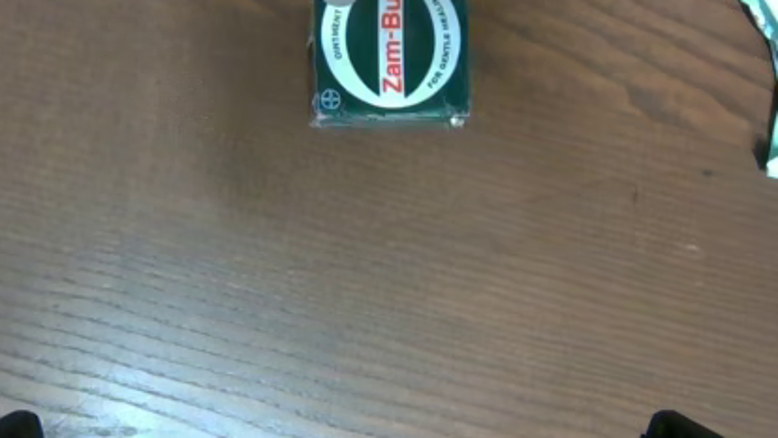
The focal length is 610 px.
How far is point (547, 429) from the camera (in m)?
0.279
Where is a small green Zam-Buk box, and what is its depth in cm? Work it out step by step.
Pixel: (391, 4)
Edges: (311, 42), (466, 42)
Apparent span = 466 − 311 = 155 px
Physical span ≈ 6.2 cm
Depth = focal length × physical span / apparent span = 610 × 6.2 / 155 = 24.4 cm
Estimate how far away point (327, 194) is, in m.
0.261
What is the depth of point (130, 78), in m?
0.249
